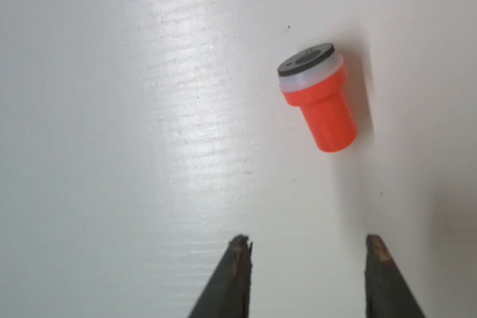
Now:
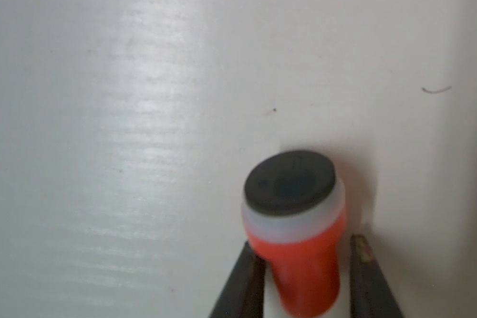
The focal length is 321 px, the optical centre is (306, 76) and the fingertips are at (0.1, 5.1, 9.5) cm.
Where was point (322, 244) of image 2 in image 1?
[331, 88]
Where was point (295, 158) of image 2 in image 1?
[308, 49]
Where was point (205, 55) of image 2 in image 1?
[236, 2]
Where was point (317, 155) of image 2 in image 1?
[322, 44]
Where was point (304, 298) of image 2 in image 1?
[332, 135]
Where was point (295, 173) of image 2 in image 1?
[307, 54]
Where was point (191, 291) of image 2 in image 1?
[262, 171]
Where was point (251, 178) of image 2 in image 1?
[281, 65]
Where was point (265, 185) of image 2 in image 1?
[290, 64]
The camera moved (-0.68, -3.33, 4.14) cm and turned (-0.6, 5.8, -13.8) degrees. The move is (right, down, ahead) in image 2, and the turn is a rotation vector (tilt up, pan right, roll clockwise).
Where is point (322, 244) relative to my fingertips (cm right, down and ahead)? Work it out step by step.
Same point in image 1: (331, 88)
Lens distortion: small
Corrected for the turn = (331, 88) rotated by (0.6, -5.8, 13.8) degrees = (296, 86)
Shift in y = 86 - 244 = -158 px
Pixels from centre = 86 - 76 = 10 px
Depth = (focal length * move down - pixels from centre * move ahead) / shift = (321 * (-3.33) - 10 * 4.14) / (-158) = (-1068.93 - 41.4) / (-158) = -1110.33 / (-158) = 7.0 cm
Right of the camera: about 0.3 cm
Down from the camera: about 3.4 cm
Offset = (right, down, depth) - fingertips = (0.3, 3.4, 7.0) - (0.1, 5.1, 9.5) = (0.2, -1.7, -2.5) cm
Between the fingers? no
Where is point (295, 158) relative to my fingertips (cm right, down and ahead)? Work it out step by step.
Same point in image 1: (308, 49)
Lens distortion: small
Corrected for the turn = (308, 49) rotated by (0.6, -5.8, 13.8) degrees = (283, 43)
Shift in y = 43 - 158 = -115 px
Pixels from centre = 43 - 76 = -33 px
Depth = (focal length * move down - pixels from centre * move ahead) / shift = (321 * (-3.33) - (-33) * 4.14) / (-115) = (-1068.93 - (-136.62)) / (-115) = -932.31 / (-115) = 8.1 cm
Right of the camera: about -0.3 cm
Down from the camera: about 1.9 cm
Offset = (right, down, depth) - fingertips = (-0.3, 1.9, 8.1) - (0.1, 5.1, 9.5) = (-0.4, -3.2, -1.4) cm
Between the fingers? no
